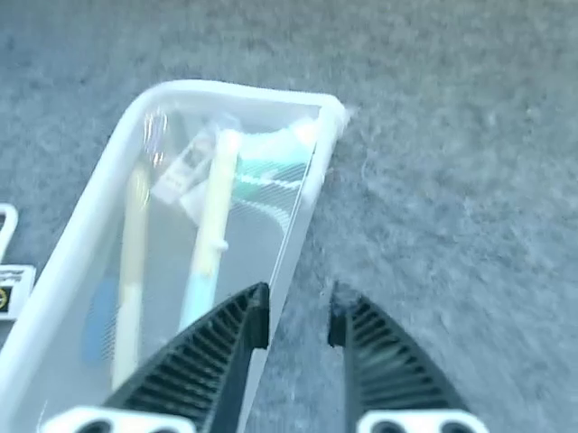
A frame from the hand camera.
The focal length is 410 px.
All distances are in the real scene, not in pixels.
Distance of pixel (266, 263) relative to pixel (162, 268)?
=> ~51mm
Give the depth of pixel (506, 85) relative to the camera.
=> ~238mm
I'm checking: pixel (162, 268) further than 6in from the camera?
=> Yep
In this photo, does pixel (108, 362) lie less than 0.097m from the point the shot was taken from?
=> Nope
